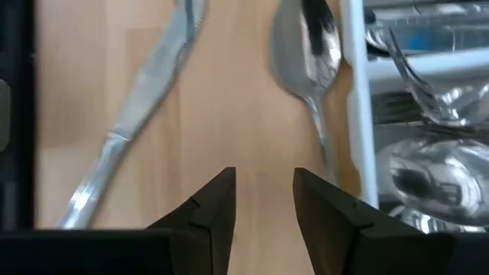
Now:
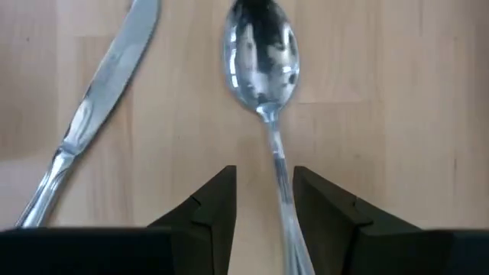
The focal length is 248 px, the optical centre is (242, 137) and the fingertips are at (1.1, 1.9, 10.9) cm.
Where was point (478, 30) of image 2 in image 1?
out of view
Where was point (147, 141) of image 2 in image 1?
[193, 128]
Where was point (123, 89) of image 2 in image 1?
[171, 79]
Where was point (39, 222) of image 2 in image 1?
[88, 210]
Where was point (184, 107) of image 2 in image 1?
[230, 95]
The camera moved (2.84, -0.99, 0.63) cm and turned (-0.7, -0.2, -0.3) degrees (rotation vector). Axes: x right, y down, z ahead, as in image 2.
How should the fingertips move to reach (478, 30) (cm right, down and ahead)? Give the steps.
In image 1: out of view, so can't triangulate
Depth by eye ~ 13.4 cm
Right of the camera = (x - centre x) * depth / focal length = (478 - 242) * 13.4 / 248 = 12.8 cm
Down from the camera = (y - centre y) * depth / focal length = (30 - 137) * 13.4 / 248 = -5.8 cm
Offset = (right, down, depth) - fingertips = (12.8, -5.8, 13.4) - (1.1, 1.9, 10.9) = (11.7, -7.7, 2.5) cm
Between the fingers? no
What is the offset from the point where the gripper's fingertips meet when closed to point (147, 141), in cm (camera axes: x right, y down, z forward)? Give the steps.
In image 1: (193, 128)
Lens distortion: small
Without the rotation = (193, 128) rotated by (0.7, 0.2, 0.3) degrees = (194, 125)
Parallax in x = 194 - 147 = 47 px
Pixels from centre = 194 - 242 = -48 px
Depth = (focal length * move right - pixels from centre * move ahead) / parallax = (248 * 2.84 - (-48) * 0.63) / 47 = (704.32 - (-30.24)) / 47 = 734.56 / 47 = 15.6 cm
Right of the camera = (x - centre x) * depth / focal length = (147 - 242) * 15.6 / 248 = -6.0 cm
Down from the camera = (y - centre y) * depth / focal length = (141 - 137) * 15.6 / 248 = 0.3 cm
Offset = (right, down, depth) - fingertips = (-6.0, 0.3, 15.6) - (1.1, 1.9, 10.9) = (-7.1, -1.6, 4.7) cm
Between the fingers? no
